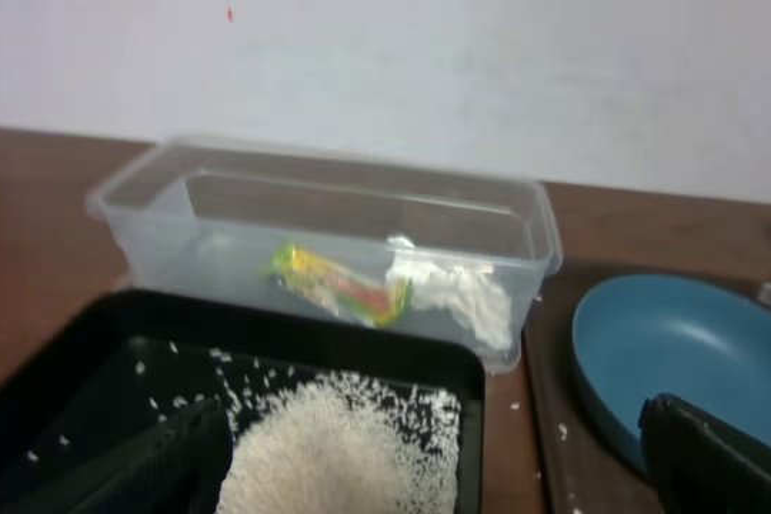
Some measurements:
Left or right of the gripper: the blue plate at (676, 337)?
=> right
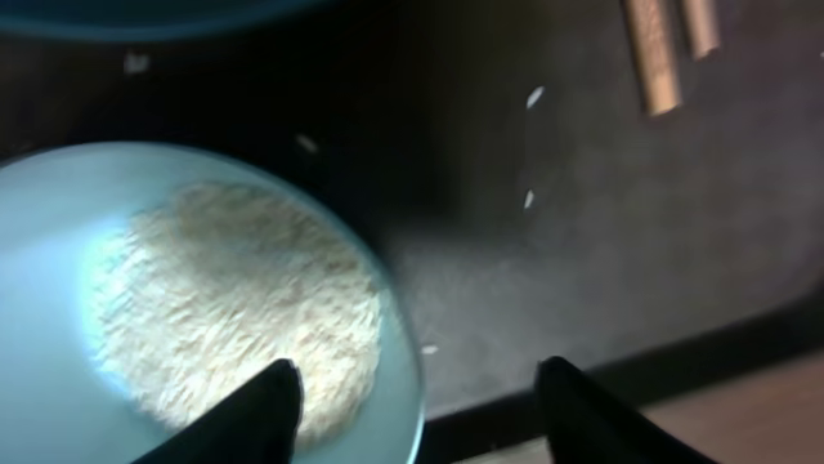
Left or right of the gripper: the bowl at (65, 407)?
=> left
